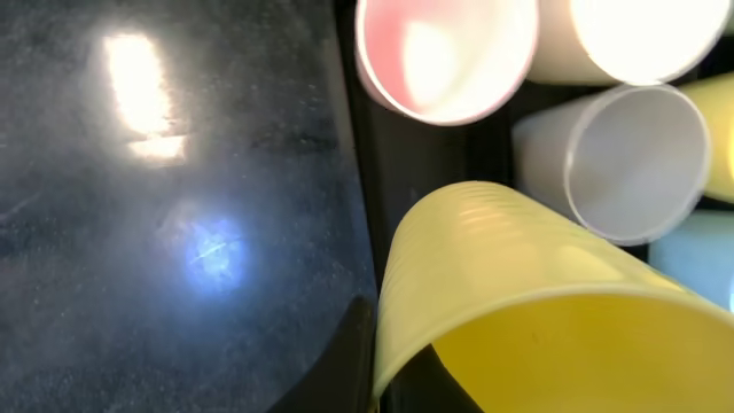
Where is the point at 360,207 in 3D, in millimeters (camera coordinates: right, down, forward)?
(1, 0, 247)

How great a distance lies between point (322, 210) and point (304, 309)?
69 millimetres

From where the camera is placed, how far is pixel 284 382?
0.845 feet

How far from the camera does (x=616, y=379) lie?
0.102 metres

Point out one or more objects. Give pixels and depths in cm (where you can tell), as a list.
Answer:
- yellow cup [539,310]
- pink cup [446,57]
- grey-white cup [621,155]: 19.5 cm
- white cup [626,41]: 17.3 cm

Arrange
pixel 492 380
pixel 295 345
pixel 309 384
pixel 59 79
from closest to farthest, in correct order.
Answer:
pixel 309 384, pixel 492 380, pixel 59 79, pixel 295 345

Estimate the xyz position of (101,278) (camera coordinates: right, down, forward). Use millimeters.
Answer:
(-156, 43, 224)

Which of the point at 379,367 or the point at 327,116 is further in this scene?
the point at 327,116

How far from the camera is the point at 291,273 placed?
0.806 ft

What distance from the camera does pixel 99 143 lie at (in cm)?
21.2

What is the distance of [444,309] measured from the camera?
2.74 inches

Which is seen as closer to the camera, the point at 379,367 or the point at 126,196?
the point at 379,367

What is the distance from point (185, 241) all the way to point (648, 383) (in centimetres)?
22.8

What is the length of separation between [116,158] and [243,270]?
0.325 ft

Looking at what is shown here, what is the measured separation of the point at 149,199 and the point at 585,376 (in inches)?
9.03

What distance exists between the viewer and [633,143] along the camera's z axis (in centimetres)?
19.2

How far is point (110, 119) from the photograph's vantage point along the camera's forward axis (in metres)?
0.211

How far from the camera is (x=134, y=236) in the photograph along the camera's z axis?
22.3 cm
